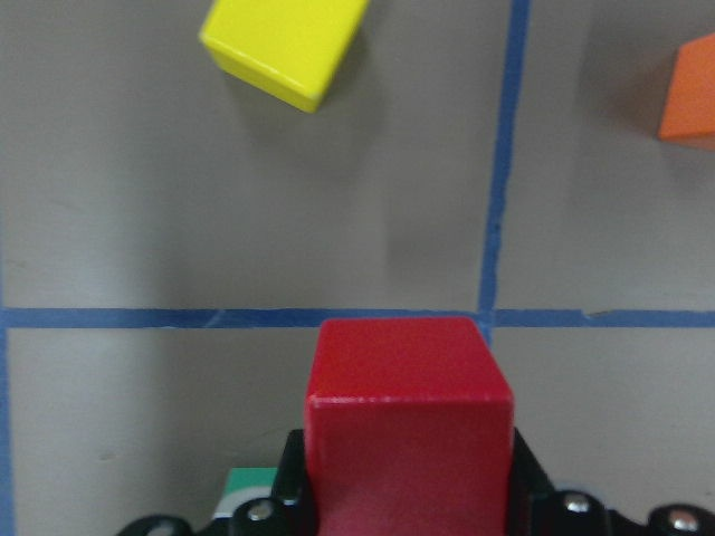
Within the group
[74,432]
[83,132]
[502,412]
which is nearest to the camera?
[502,412]

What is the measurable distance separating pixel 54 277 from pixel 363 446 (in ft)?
0.632

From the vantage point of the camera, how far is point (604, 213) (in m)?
0.272

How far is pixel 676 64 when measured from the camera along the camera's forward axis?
26.0cm

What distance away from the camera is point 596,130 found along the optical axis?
0.264 m

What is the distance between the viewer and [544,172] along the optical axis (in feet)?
0.869

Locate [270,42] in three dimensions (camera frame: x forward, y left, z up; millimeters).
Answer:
(194, 34, 85)

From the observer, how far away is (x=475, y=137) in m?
0.258

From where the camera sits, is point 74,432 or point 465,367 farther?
point 74,432

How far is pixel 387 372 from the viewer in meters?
0.137

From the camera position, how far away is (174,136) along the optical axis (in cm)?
24.3

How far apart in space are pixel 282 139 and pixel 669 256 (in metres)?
0.215

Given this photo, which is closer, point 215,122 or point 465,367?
point 465,367

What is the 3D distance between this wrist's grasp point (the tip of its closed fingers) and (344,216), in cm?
13.0

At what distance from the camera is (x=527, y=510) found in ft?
0.403

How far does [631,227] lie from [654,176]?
0.092 ft

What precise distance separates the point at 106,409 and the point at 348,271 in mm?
139

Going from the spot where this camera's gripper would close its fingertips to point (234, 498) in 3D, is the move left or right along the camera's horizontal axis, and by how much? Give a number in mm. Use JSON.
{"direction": "left", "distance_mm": 73}

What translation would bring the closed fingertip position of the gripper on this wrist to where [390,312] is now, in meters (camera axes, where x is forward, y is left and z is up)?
(0.108, -0.003, 0.036)

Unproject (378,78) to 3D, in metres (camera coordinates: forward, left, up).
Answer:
(0.249, -0.008, 0.092)

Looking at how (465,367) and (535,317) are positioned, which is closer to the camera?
(465,367)

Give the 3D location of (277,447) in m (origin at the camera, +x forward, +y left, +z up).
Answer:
(0.273, 0.044, -0.093)

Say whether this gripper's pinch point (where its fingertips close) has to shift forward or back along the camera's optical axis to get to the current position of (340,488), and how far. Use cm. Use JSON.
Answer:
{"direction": "back", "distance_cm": 2.9}

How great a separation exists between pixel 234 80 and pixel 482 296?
0.534 ft

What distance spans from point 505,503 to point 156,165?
205 millimetres

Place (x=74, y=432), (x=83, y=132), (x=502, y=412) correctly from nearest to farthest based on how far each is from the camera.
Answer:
(x=502, y=412)
(x=83, y=132)
(x=74, y=432)

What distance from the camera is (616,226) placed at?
27.4 centimetres
